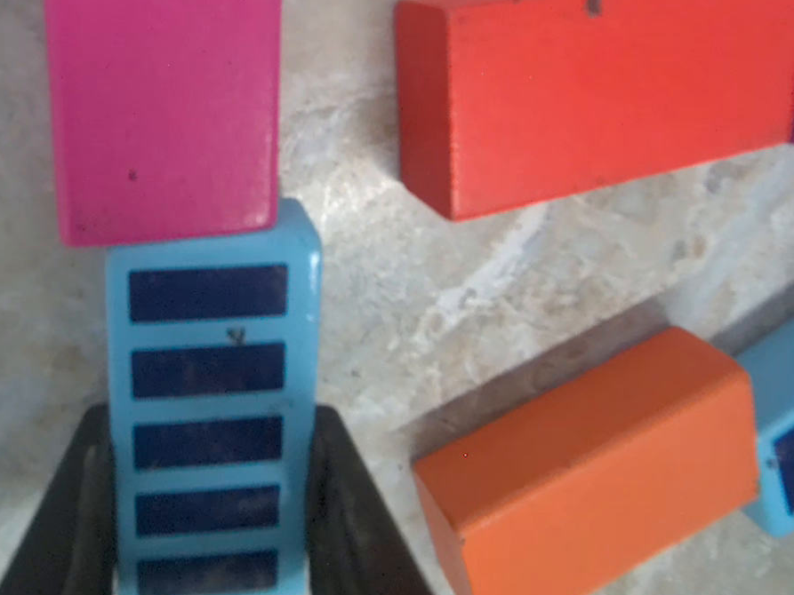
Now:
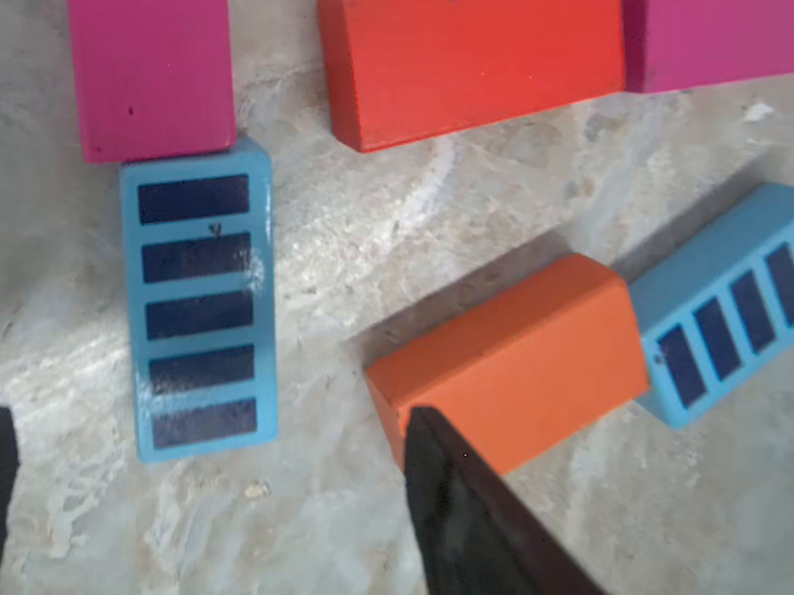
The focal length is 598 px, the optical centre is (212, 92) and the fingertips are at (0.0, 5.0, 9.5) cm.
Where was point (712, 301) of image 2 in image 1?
out of view
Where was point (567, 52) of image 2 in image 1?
[727, 93]
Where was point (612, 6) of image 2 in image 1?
[792, 33]
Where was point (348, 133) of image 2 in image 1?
[432, 190]
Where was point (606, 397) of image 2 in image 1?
[709, 508]
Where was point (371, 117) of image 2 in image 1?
[468, 174]
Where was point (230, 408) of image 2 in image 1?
[243, 560]
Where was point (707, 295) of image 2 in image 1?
out of view
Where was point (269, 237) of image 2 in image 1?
[317, 336]
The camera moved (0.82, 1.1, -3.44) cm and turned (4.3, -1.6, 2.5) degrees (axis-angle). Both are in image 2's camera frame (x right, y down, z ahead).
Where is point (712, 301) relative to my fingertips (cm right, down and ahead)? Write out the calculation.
Match in image 1: out of view, so can't triangulate
Depth by eye ≈ 14.2 cm
Right of the camera ≈ 11.9 cm
Down from the camera ≈ 4.7 cm
Offset = (right, down, depth) - fingertips = (11.9, 4.7, 14.2) - (0.0, 5.0, 9.5) = (11.9, -0.3, 4.7) cm
Is that point where the fingertips would close? no
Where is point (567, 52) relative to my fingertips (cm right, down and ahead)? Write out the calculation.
Match in image 1: (727, 93)
Lens distortion: small
With the camera's turn undone = (727, 93) rotated by (-4.3, 1.6, -2.5) degrees = (758, 115)
Shift in x = 758 - 567 = 191 px
Pixels from centre = 758 - 212 = 546 px
Depth = (focal length · move right - pixels from centre · move ahead) / shift = (598 · 0.82 - 546 · (-3.44)) / 191 = (490.36 - (-1878.24)) / 191 = 2368.6 / 191 = 12.4 cm
Right of the camera = (x - centre x) · depth / focal length = (567 - 212) · 12.4 / 598 = 7.4 cm
Down from the camera = (y - centre y) · depth / focal length = (52 - 92) · 12.4 / 598 = -0.8 cm
Offset = (right, down, depth) - fingertips = (7.4, -0.8, 12.4) - (0.0, 5.0, 9.5) = (7.4, -5.8, 2.9) cm
Is that point where the fingertips would close? no
